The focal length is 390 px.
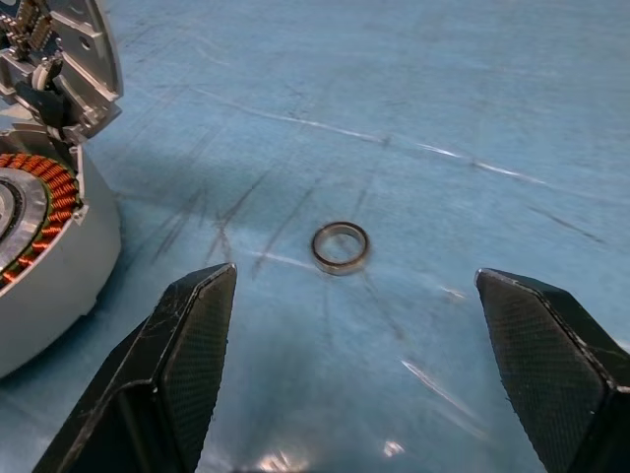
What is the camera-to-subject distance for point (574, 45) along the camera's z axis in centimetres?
20.0

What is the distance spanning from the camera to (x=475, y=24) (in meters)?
0.224

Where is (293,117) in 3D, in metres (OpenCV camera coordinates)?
(-0.008, -0.058, 0.186)

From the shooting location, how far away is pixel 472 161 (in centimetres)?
15.7

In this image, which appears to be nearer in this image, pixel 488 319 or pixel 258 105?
pixel 488 319

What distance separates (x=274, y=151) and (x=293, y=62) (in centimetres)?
7.6

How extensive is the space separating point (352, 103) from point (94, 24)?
0.120 metres

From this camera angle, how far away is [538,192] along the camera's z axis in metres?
0.143

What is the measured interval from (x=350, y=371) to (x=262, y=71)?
0.173 meters

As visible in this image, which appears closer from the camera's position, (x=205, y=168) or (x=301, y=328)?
(x=301, y=328)

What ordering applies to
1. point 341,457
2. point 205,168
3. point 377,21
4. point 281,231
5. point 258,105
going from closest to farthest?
1. point 341,457
2. point 281,231
3. point 205,168
4. point 258,105
5. point 377,21

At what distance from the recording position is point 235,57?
0.749 ft

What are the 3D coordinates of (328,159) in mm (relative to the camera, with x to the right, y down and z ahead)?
(7, -34, 166)

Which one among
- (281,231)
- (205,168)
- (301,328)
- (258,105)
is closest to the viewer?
(301,328)

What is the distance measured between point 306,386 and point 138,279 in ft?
0.232

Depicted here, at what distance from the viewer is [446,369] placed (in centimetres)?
10.8

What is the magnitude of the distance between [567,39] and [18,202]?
0.260 metres

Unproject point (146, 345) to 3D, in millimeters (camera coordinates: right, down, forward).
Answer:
(-28, 18, 65)

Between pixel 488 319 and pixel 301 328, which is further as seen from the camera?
pixel 301 328

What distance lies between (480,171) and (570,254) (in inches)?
1.76

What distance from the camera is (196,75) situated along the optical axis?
0.220m

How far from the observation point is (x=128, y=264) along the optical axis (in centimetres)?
14.0

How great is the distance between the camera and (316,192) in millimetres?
154
